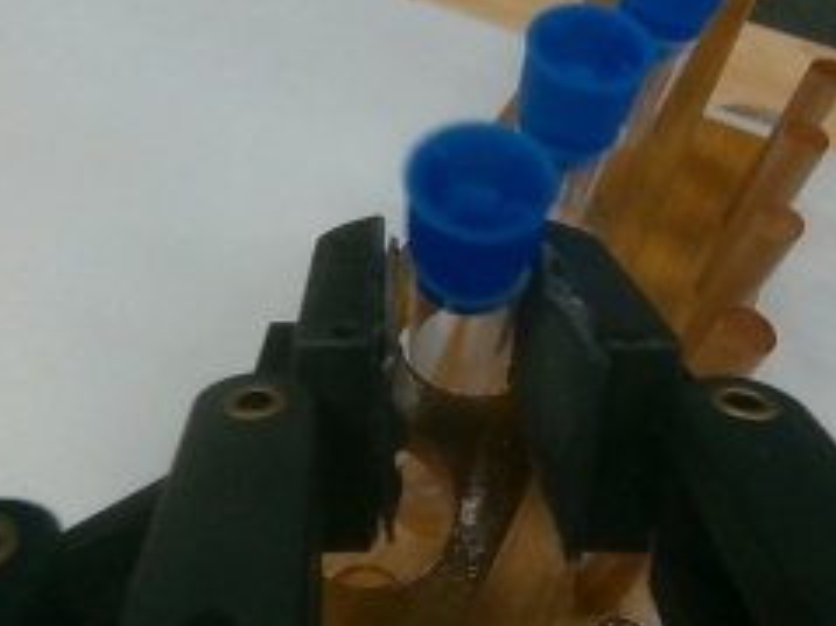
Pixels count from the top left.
**Question:** In a NumPy image array indexed as img[row, col] with row 0 at the top, is the row index of the blue-capped tube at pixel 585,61 smaller than that of the blue cap at pixel 477,173?
Options: no | yes
**Answer:** yes

**Question:** Nudging the blue-capped tube so it sits nearer the image's vertical centre line means moving it which way, left or right?
Options: right | left
**Answer:** left

**Question:** In photo terms, if a rope tied to the blue-capped tube is pulled leftwards, does the blue-capped tube move toward the centre or away from the centre?
Options: toward the centre | away from the centre
**Answer:** toward the centre

